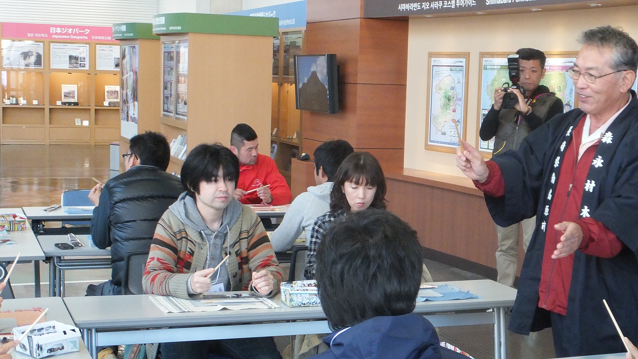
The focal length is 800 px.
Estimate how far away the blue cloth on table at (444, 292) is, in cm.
336.9
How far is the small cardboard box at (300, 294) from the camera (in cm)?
307.8
